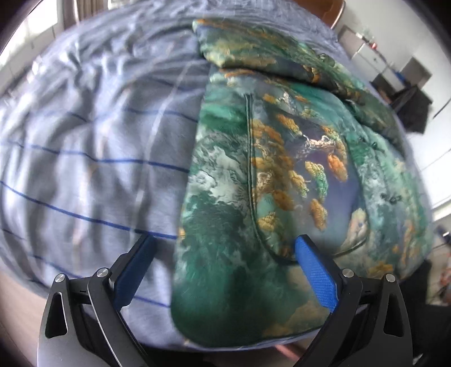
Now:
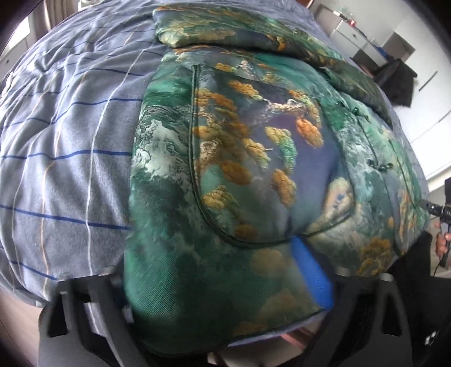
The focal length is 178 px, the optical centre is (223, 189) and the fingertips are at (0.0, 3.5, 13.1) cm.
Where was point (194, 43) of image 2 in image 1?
[239, 66]
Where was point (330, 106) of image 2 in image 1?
[354, 142]
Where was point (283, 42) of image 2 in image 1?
[317, 74]
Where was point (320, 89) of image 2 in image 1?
[347, 124]
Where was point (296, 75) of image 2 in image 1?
[327, 109]
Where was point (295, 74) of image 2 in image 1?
[326, 108]
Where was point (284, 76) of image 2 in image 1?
[318, 111]
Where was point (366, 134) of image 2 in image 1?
[382, 168]
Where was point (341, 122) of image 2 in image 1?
[362, 157]
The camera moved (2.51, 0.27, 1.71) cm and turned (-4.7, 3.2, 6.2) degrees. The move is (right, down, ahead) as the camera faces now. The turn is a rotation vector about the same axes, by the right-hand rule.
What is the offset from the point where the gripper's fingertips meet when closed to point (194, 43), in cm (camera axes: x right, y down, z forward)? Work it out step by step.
In image 1: (239, 66)
Lens distortion: too large to triangulate
Estimated depth ≈ 15.2 cm
Right of the camera ≈ -3.4 cm
Down from the camera ≈ -17.1 cm
From the fingertips = (right, down, depth) − fingertips = (-3.4, -17.1, 15.2) − (0.0, 3.5, 13.1) = (-3.4, -20.6, 2.1) cm
If I closed now, would that point be between the fingertips? no
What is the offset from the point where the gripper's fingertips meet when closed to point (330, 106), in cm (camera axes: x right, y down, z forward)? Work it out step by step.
In image 1: (354, 142)
Lens distortion: too large to triangulate
Estimated depth ≈ 15.4 cm
Right of the camera ≈ 11.9 cm
Down from the camera ≈ -9.2 cm
From the fingertips = (right, down, depth) − fingertips = (11.9, -9.2, 15.4) − (0.0, 3.5, 13.1) = (11.9, -12.7, 2.3) cm
If I closed now, would that point be between the fingertips? no
